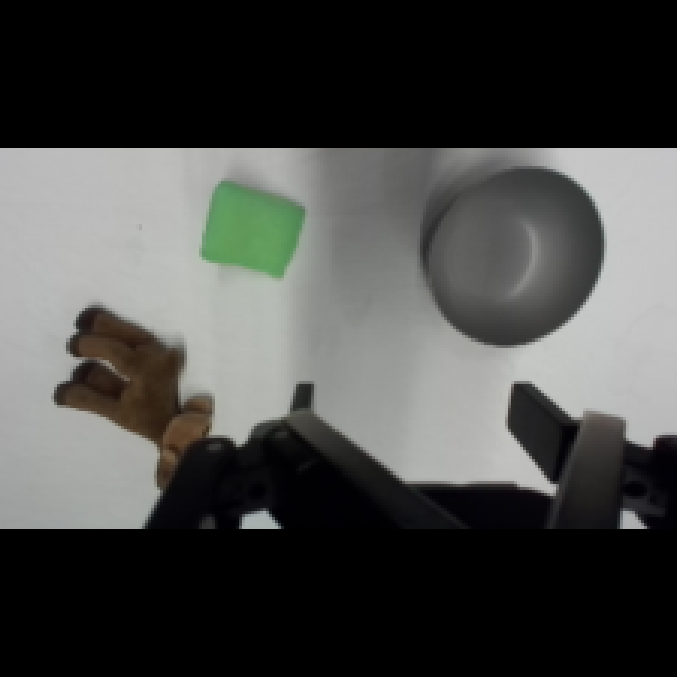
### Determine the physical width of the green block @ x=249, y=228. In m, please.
About 0.093 metres.

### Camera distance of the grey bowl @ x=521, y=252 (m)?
About 0.417 metres.

